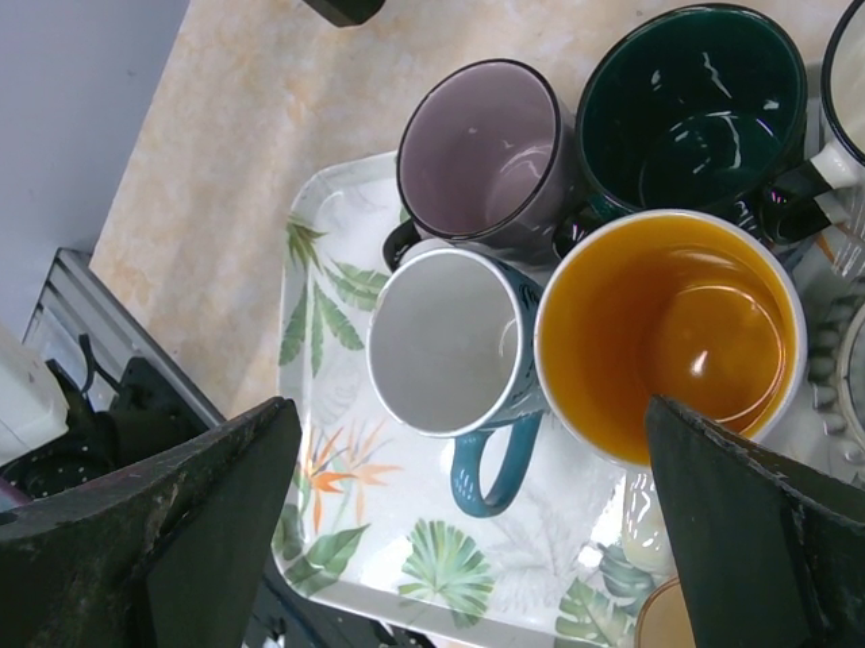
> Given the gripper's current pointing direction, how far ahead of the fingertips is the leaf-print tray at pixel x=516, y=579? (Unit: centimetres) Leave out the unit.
3
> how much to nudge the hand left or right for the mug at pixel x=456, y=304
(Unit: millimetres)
left by 10
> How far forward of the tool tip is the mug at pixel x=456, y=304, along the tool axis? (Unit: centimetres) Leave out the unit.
11
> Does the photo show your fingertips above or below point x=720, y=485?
above
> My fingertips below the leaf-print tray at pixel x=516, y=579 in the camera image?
no
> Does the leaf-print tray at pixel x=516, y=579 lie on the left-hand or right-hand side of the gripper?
right
